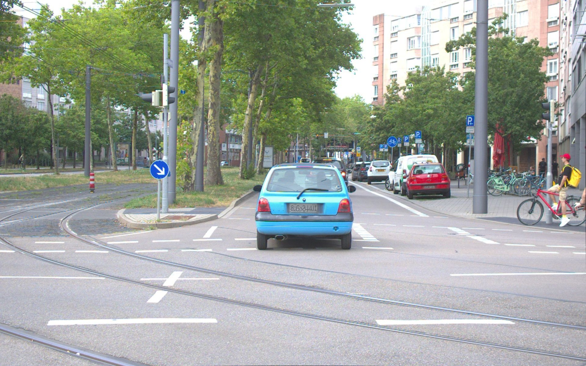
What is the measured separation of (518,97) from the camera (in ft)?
193

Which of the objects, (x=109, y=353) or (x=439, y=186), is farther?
(x=439, y=186)

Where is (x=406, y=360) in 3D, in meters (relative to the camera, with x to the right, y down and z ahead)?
(0.91, 1.41, 8.19)

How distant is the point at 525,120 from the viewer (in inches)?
2174

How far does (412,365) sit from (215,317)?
282 centimetres

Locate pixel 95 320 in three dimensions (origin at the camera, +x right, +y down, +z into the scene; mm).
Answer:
(-1872, 1339, 9981)

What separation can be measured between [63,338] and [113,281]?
4.19 metres

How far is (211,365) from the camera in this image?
797 centimetres

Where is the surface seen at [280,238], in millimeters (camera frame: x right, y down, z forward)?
(-158, 909, 16212)

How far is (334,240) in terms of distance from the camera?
53.4 feet

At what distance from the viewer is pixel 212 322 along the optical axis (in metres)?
10.1

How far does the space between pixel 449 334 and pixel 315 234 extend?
671 centimetres

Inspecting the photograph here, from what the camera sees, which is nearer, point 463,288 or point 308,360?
point 308,360

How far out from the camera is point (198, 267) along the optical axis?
15.2 m

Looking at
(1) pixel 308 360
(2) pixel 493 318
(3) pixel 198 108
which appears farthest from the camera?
(3) pixel 198 108

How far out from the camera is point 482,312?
1096cm

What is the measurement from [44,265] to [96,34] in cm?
6242

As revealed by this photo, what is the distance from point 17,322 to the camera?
989 cm

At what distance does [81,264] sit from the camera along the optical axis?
601 inches

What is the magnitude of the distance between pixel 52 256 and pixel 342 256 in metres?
4.56

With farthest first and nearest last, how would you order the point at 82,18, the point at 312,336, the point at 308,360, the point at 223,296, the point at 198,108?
the point at 82,18 → the point at 198,108 → the point at 223,296 → the point at 312,336 → the point at 308,360

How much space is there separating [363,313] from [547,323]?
1.86 meters

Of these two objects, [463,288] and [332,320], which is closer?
[332,320]
